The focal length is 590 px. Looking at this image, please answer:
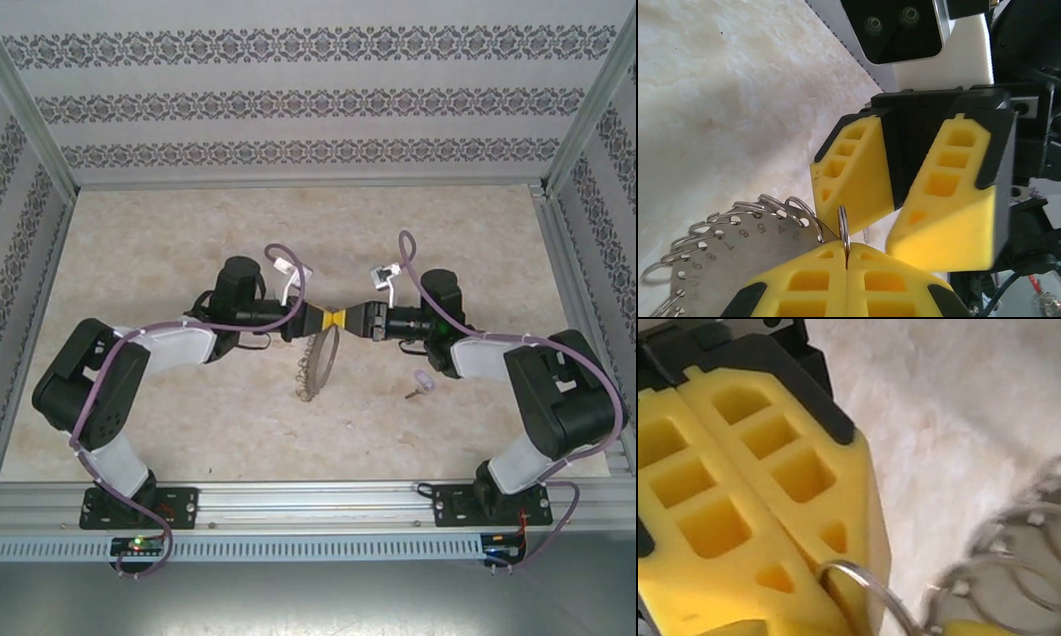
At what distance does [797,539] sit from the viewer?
10.3 cm

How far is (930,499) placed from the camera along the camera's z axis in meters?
0.335

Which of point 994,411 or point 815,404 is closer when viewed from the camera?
point 815,404

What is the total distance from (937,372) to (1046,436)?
12.1 cm

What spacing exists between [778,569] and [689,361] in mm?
54

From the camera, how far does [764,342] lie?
0.133 meters

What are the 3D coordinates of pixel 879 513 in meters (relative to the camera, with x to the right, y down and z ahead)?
(0.006, 0.007, 0.115)

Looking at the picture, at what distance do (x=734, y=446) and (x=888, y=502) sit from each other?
0.263 m

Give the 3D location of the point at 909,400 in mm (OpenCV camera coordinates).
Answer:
(40, -52, 396)

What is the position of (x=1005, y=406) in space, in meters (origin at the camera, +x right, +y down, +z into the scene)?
(0.082, -0.037, 0.306)

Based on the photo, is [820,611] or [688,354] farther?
[688,354]

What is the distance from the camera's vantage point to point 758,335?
0.440 feet

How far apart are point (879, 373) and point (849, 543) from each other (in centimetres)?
36.1

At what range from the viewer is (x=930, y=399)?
1.225 feet

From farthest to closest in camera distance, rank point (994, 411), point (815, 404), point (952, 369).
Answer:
point (952, 369)
point (994, 411)
point (815, 404)

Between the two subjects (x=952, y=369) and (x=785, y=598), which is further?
(x=952, y=369)

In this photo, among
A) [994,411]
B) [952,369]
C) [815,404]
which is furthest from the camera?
[952,369]

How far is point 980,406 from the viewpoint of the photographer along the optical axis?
0.324 meters

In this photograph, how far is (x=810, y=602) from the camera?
0.097m

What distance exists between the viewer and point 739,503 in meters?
0.107

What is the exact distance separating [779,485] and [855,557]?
22mm

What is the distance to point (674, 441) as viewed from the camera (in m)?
0.120

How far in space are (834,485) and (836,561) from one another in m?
0.017
